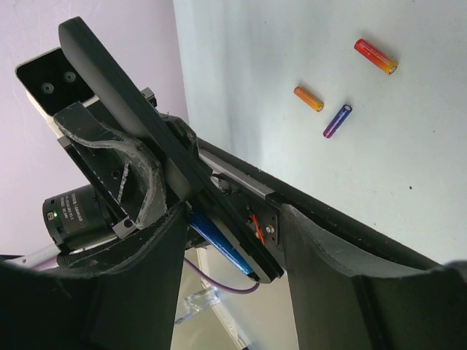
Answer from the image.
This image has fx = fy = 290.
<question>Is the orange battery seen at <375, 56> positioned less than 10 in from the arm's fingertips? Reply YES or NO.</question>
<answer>YES</answer>
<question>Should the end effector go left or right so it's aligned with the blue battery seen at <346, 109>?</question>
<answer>I'm going with right.</answer>
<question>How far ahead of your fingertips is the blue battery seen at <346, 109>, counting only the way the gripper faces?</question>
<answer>Roughly 15.3 cm ahead of the tips.</answer>
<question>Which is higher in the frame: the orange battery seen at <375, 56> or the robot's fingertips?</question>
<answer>The orange battery seen at <375, 56> is higher in the frame.</answer>
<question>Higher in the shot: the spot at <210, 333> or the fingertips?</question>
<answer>The fingertips are higher in the shot.</answer>
